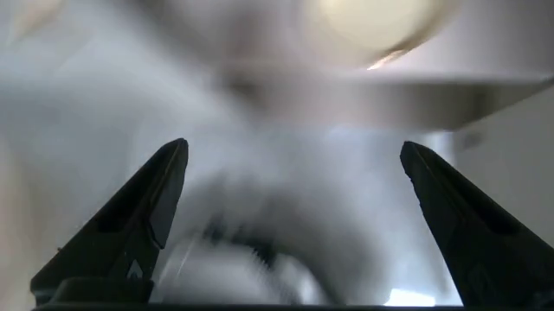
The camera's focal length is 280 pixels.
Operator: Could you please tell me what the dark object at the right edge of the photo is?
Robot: It appears to be one of the gripper's own fingers.
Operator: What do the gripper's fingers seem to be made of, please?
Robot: Probably black plastic or rubber.
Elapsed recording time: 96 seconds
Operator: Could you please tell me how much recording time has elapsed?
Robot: The elapsed recording time is 96 seconds.
Operator: Identify whichever of the spot at [319, 78] and the spot at [209, 130] lies farther from the camera.
Robot: The spot at [209, 130].
Operator: Need to know the nearer one: the spot at [56, 163] or the point at [372, 21].
Robot: The point at [372, 21].
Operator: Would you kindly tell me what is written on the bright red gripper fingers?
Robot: The gripper fingers are black, not red.
Operator: Less than 16 centimetres between the lens and the spot at [503, 180]?
Robot: No.
